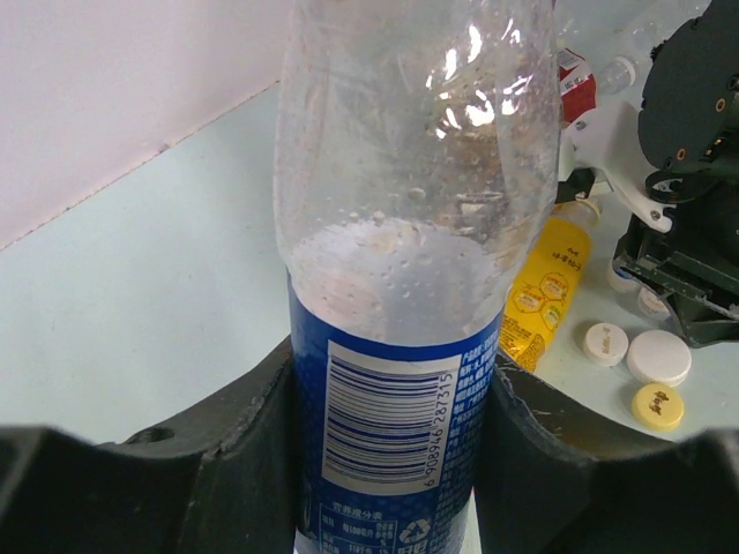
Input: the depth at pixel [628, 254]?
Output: 0.265 meters
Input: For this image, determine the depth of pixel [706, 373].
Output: 0.321 meters
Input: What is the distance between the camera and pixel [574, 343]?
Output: 0.359 meters
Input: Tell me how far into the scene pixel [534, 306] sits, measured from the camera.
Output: 0.334 meters
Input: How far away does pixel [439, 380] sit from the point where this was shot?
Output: 0.081 meters
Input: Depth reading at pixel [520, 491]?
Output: 0.074 meters
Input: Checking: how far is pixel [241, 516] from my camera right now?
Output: 0.074 meters
